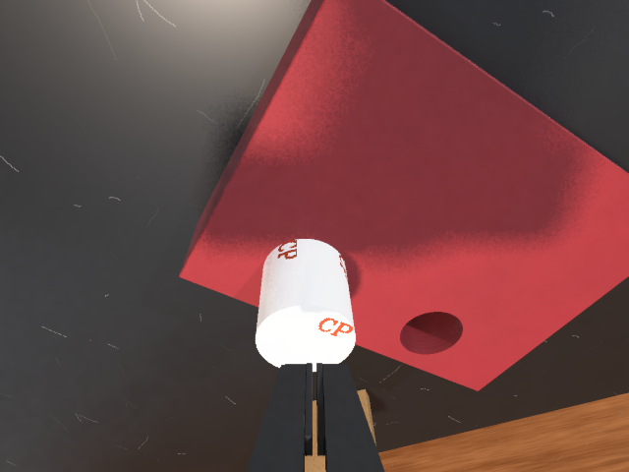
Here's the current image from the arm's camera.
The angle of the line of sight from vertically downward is 35°.
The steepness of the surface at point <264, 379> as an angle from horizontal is 0°.
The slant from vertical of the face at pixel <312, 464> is 0°.
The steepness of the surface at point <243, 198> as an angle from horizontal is 0°.
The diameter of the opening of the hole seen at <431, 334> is 29 mm.
